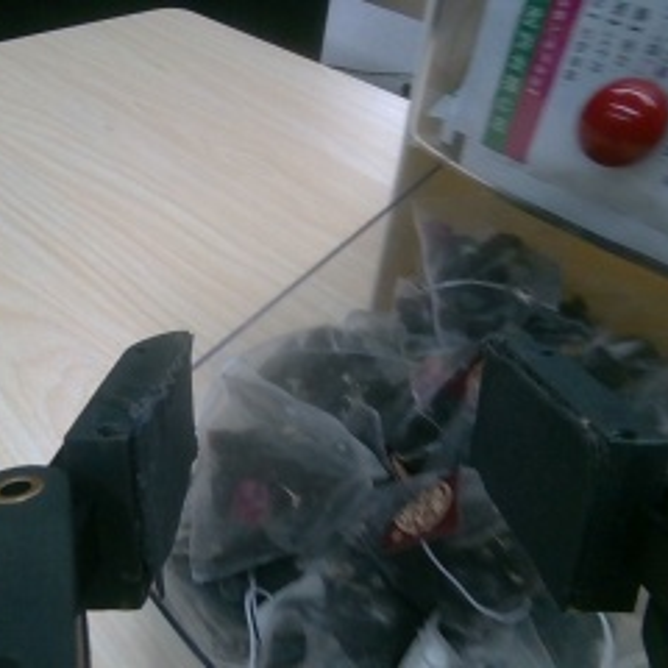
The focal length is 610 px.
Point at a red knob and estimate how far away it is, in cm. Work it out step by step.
Location: (624, 121)
Opposite edges: (624, 79), (624, 165)
Apparent span = 165 - 79 = 86 px
True span ≈ 1.7 cm
Depth = focal length × true span / apparent span = 610 × 1.7 / 86 = 12.1 cm
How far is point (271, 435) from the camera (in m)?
0.158
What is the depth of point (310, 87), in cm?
46.9
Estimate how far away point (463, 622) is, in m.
0.136
